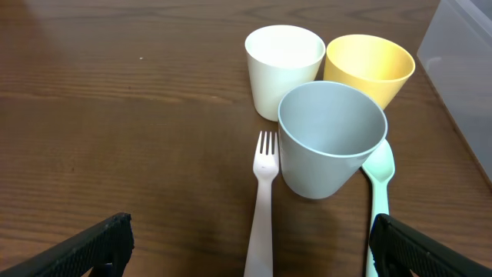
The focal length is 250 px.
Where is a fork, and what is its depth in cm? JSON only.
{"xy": [265, 162], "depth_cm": 24.9}
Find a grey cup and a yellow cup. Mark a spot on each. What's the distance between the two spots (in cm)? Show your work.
Grey cup: pixel (332, 119), depth ≈ 21.9 cm
Yellow cup: pixel (370, 64), depth ≈ 25.8 cm
Gap in the image plane ≈ 8.0 cm
Depth gap = 25.8 − 21.9 = 3.9 cm
Distance = √(gap in the image plane² + depth gap²) = √(8.0² + 3.9²) = 8.9 cm
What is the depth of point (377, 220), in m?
0.09
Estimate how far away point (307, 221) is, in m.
0.21
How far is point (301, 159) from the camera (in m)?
0.18
